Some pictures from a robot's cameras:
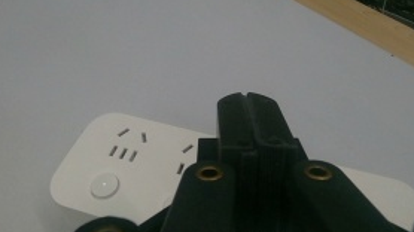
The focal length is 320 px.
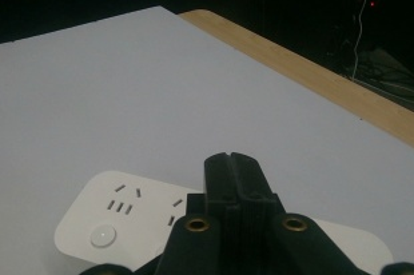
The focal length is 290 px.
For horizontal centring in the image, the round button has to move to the right.
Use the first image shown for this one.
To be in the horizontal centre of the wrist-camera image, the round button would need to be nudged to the right.
